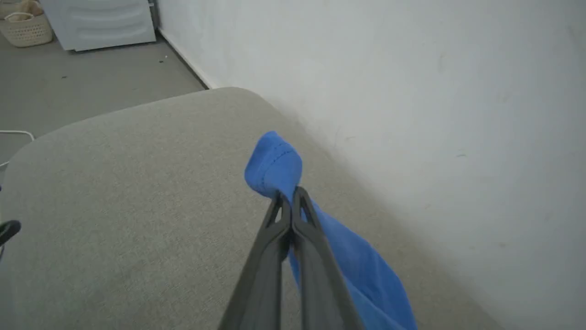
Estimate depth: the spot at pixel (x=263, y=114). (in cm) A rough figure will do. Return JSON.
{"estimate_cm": 55}
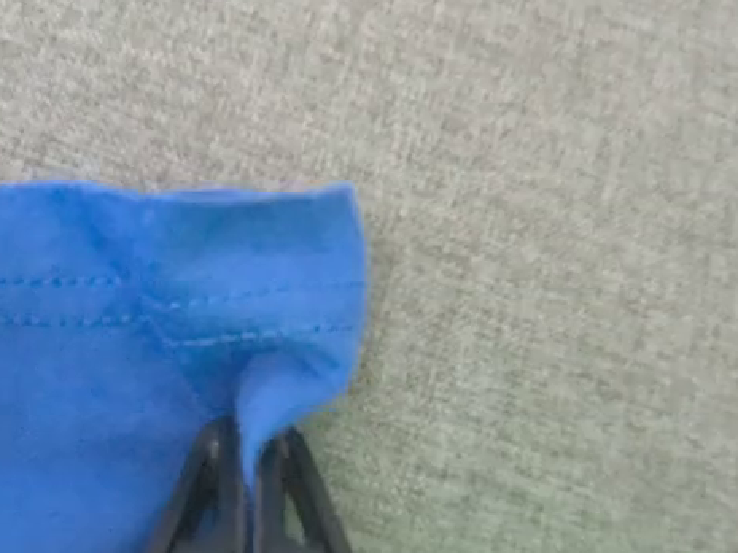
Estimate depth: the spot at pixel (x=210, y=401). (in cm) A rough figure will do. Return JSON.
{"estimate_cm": 10}
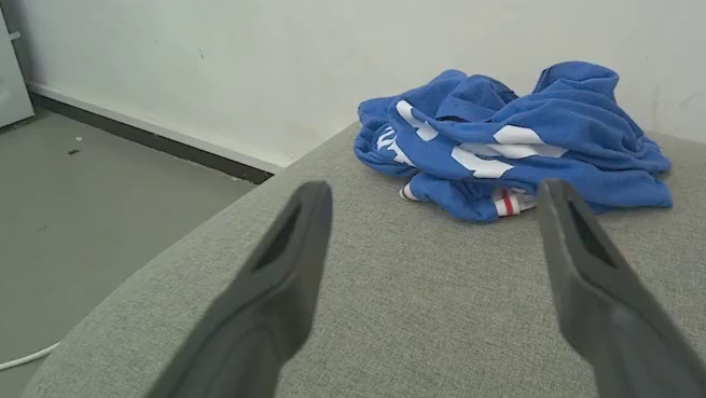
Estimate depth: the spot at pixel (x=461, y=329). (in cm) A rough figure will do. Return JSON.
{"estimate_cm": 31}
